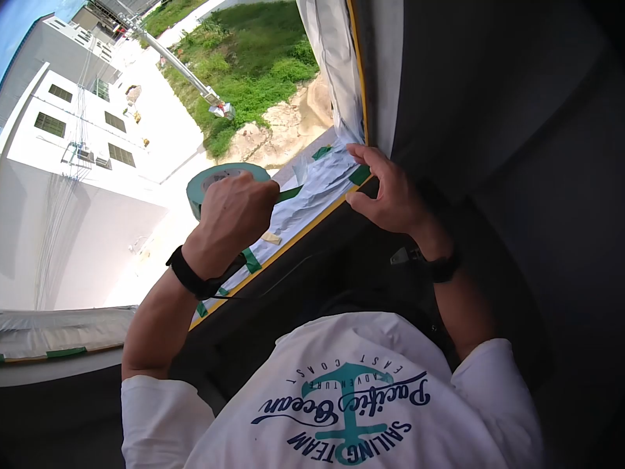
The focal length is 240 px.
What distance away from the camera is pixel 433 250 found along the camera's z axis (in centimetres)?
27.6

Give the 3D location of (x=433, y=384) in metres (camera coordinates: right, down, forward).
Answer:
(0.142, 0.169, 0.210)

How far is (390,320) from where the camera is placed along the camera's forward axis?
0.381 m

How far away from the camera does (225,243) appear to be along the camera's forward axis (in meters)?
0.250

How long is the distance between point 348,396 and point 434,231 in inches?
8.65

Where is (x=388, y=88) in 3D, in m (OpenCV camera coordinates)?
(0.135, -0.249, 0.344)

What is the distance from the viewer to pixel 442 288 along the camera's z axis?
32.6cm

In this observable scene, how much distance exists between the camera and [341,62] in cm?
33.0

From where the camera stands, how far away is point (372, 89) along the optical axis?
1.251 feet

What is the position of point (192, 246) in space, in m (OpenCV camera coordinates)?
(-0.133, 0.014, 0.244)

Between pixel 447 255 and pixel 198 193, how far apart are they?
1.151ft

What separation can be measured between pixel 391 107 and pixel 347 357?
42.6 centimetres

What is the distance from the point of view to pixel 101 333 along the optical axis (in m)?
0.477

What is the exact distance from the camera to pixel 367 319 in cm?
38.7

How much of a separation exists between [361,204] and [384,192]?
0.033 meters

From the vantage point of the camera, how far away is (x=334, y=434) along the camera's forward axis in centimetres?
17.0
